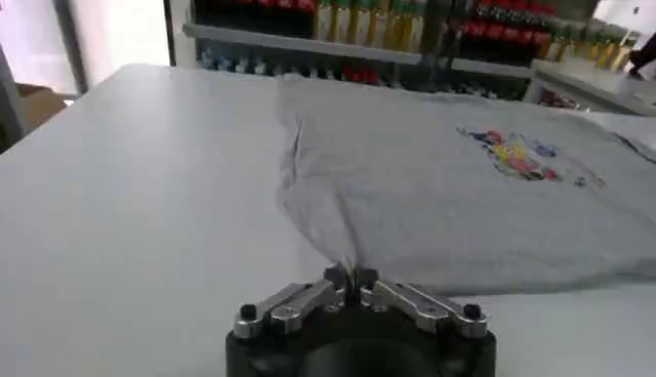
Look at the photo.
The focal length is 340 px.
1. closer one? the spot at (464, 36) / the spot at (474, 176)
spot at (474, 176)
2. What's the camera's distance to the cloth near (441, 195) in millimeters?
329
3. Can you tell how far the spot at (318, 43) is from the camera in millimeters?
1230
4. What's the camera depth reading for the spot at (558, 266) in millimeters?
264
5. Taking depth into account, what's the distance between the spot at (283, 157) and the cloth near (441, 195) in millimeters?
162
